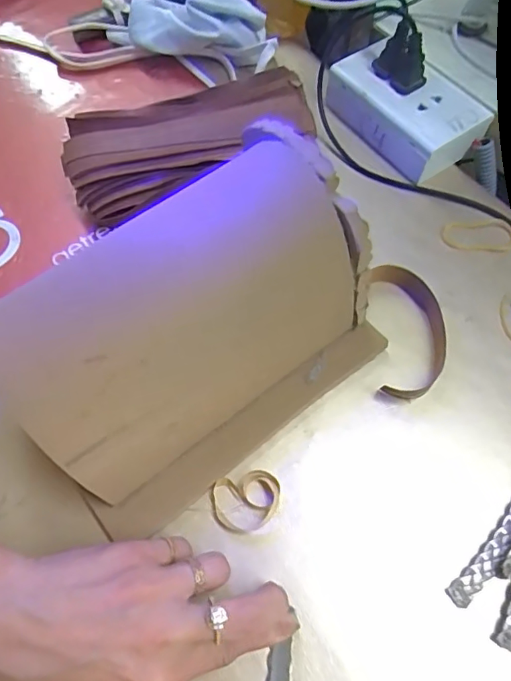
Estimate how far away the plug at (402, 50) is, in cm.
38.2
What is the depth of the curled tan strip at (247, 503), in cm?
28.8
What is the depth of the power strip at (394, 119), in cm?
40.9
